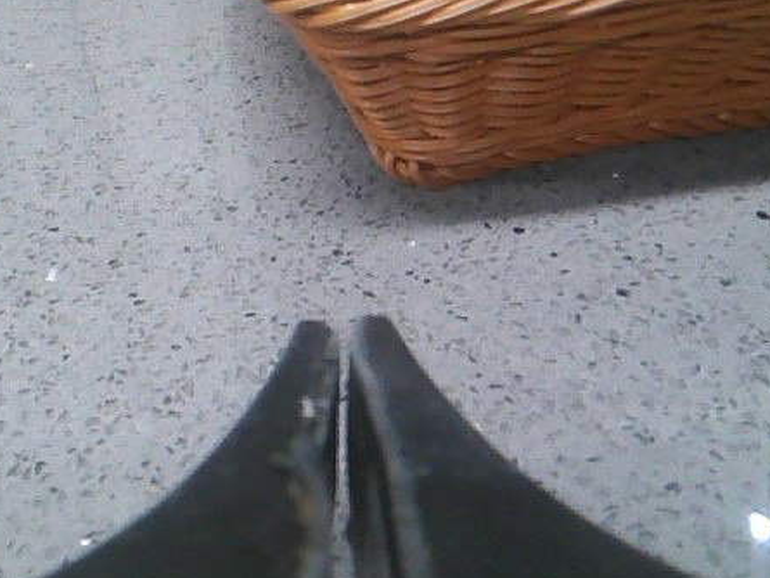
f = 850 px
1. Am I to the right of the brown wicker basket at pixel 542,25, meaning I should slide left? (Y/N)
N
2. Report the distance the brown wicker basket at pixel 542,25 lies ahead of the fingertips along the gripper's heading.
74mm
